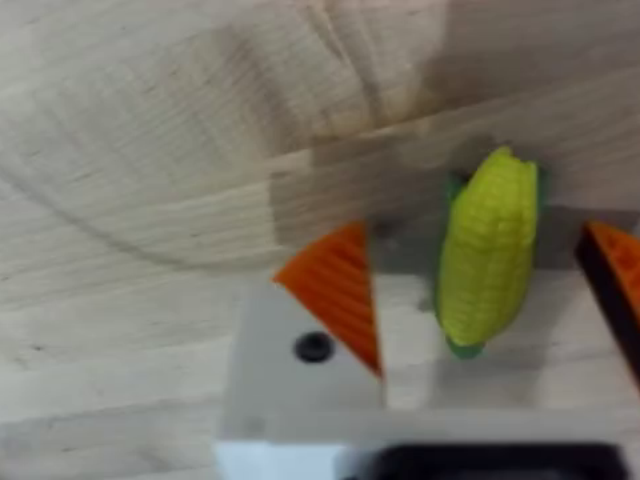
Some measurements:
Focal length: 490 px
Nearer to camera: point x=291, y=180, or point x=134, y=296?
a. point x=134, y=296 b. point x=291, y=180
b. point x=291, y=180

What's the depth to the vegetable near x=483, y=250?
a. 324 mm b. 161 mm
b. 161 mm

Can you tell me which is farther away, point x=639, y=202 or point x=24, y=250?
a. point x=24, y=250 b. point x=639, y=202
a. point x=24, y=250

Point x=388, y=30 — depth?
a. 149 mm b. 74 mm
a. 149 mm

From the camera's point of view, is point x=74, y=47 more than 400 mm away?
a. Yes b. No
b. No

